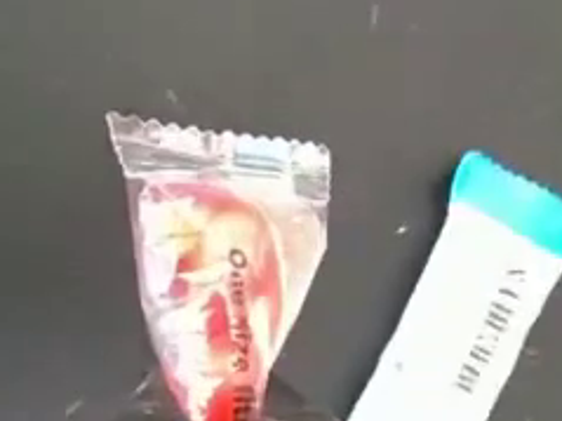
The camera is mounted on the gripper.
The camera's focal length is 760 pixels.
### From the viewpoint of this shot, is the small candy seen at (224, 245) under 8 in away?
Yes

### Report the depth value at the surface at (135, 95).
6.2 in

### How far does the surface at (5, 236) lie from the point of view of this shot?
5.9 in

